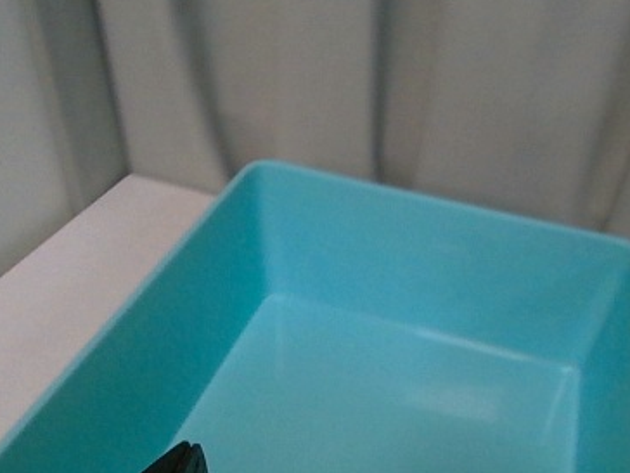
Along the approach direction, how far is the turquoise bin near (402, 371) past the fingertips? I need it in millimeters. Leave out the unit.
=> 279
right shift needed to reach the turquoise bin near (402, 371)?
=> no
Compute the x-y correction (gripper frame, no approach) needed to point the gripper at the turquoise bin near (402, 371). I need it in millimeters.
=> 14 left, 187 down
